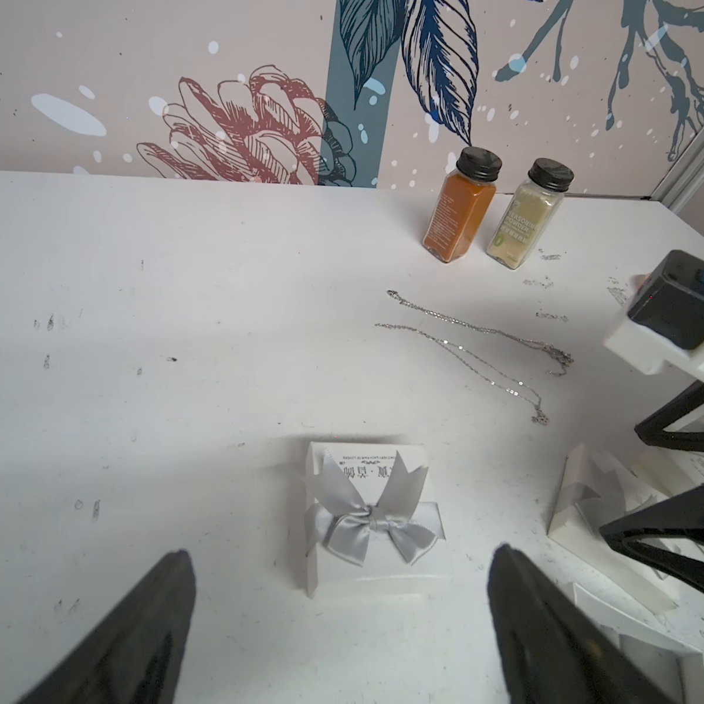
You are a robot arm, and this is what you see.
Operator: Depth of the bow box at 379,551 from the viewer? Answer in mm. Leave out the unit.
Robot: 207
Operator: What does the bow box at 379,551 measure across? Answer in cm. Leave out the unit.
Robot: 7.7
